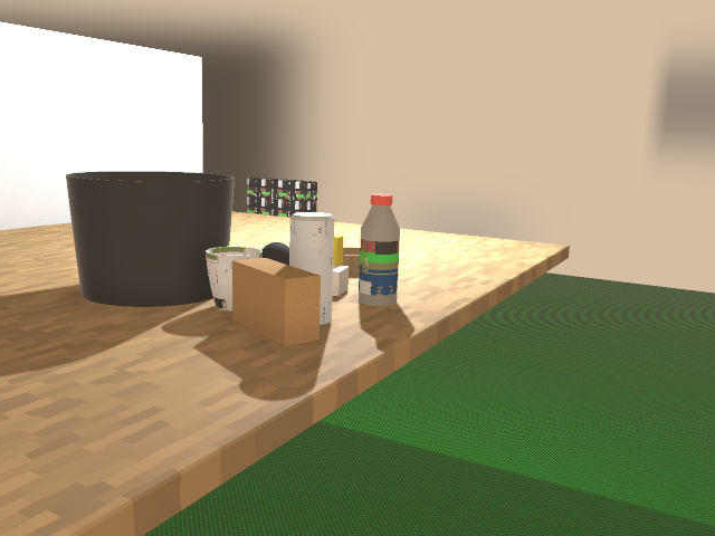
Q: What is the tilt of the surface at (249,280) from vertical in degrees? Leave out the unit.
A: 0
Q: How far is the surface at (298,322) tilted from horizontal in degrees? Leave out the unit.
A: 90
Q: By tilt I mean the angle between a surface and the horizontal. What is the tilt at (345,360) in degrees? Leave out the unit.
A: 0
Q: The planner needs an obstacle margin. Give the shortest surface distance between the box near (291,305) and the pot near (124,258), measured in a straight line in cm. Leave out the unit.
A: 9.9
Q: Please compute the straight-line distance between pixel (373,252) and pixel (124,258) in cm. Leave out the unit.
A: 32.4
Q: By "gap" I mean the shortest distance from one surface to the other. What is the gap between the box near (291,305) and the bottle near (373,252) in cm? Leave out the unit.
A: 14.8
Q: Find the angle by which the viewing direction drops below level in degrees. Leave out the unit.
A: 11
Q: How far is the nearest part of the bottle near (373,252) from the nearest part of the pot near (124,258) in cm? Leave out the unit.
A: 18.6
